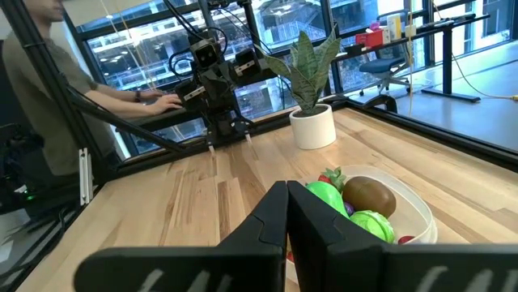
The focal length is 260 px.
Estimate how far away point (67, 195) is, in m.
0.673
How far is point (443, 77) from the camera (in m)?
3.488
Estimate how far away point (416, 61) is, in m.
3.981
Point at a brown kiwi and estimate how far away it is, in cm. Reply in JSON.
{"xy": [369, 195], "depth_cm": 30.7}
